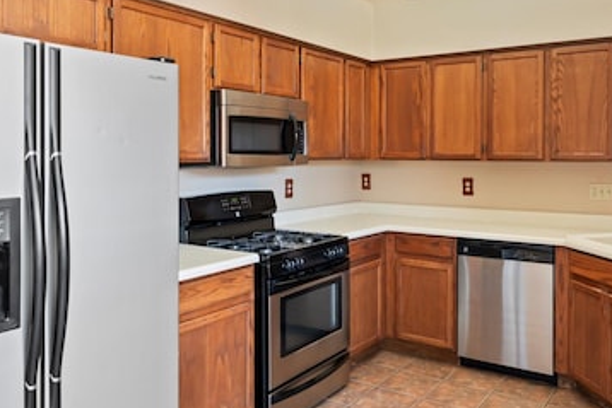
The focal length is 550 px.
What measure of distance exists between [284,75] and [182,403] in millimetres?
1929

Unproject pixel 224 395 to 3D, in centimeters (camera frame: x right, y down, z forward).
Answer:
(-36, 87, 266)

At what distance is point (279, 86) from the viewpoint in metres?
3.37

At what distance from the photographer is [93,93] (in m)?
1.82

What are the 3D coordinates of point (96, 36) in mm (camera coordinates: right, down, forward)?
(-889, -720, 2378)

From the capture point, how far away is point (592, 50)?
10.9 ft

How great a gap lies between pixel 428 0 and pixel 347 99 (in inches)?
37.2

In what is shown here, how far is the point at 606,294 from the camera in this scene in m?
2.90

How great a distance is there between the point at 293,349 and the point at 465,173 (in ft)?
6.60

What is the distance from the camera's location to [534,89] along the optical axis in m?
3.56

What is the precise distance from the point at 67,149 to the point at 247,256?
1116mm

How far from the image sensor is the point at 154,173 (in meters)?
2.04

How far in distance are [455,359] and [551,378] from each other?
0.60 metres

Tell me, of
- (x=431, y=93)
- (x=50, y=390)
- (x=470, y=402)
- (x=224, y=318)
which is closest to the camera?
(x=50, y=390)

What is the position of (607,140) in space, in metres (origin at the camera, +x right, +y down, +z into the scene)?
(1.88, -0.39, 3.31)

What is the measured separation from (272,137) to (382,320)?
1.54 meters

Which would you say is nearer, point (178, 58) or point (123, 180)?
point (123, 180)

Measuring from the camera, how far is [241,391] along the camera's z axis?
9.02 ft

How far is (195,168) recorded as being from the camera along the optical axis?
3.23m

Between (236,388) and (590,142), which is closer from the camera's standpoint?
(236,388)

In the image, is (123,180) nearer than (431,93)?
Yes

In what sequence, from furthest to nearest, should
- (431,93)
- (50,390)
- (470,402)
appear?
(431,93) → (470,402) → (50,390)

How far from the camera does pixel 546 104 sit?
3.51 m
